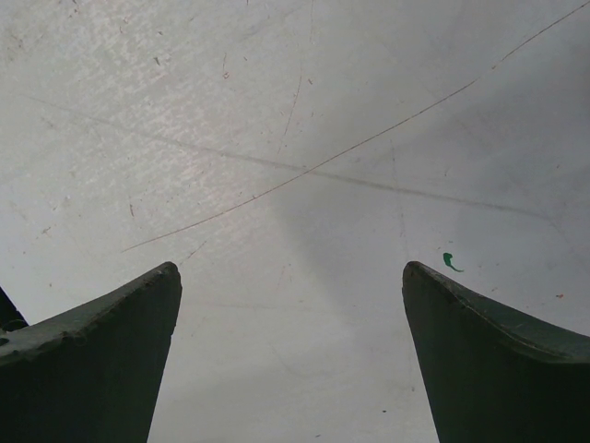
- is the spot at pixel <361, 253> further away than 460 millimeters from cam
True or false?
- false
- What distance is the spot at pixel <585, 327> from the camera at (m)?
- 0.186 meters
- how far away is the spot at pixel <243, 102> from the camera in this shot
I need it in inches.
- 7.0 inches
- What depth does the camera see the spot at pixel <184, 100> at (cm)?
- 18.1 centimeters
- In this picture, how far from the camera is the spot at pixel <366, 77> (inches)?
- 6.5 inches
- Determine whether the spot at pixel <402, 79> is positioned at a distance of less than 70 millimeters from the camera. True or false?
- false
